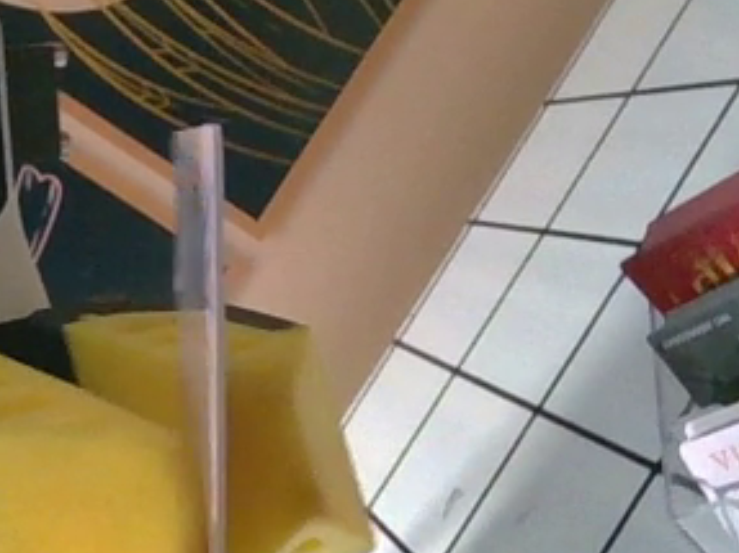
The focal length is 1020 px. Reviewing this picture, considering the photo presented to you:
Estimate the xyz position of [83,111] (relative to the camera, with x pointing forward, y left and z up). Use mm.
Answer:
(729, 211, 122)

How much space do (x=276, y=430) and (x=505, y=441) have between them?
44.4 cm

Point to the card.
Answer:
(199, 371)

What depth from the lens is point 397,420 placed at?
0.658m

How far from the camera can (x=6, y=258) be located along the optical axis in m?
0.184

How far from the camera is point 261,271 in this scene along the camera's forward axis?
78.0 cm

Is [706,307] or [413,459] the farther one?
[413,459]

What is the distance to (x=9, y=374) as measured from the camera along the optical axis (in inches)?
5.23

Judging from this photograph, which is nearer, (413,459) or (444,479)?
(444,479)

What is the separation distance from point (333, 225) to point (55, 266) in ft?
0.705

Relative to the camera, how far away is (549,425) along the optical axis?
20.66 inches

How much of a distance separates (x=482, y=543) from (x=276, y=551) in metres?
0.415

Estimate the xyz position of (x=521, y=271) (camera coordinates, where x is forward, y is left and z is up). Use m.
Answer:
(0.642, -0.089, 0.003)

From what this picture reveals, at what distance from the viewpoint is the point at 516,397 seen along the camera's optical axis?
0.564m

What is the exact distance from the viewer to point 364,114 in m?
0.795

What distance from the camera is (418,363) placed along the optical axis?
0.679m

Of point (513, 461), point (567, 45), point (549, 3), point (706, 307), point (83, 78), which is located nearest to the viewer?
point (706, 307)

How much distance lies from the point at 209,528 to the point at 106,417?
22 millimetres
